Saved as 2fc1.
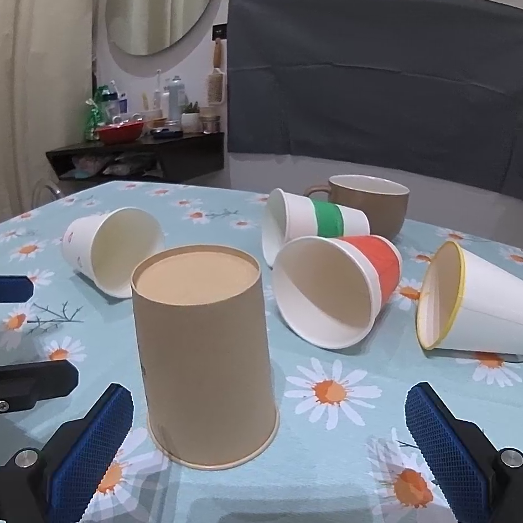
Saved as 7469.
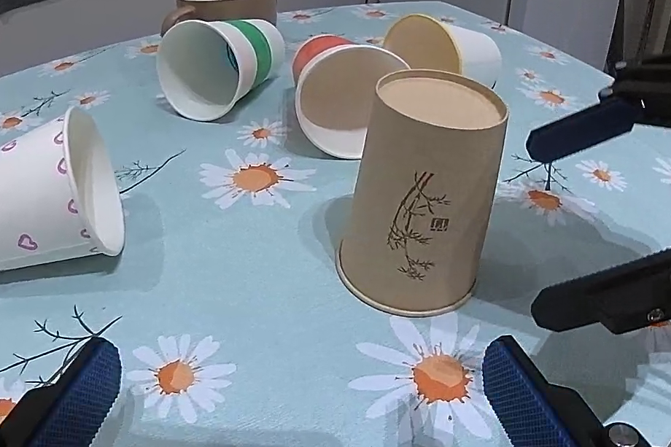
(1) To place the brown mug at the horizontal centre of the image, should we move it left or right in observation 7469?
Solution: right
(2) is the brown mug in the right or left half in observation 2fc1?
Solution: right
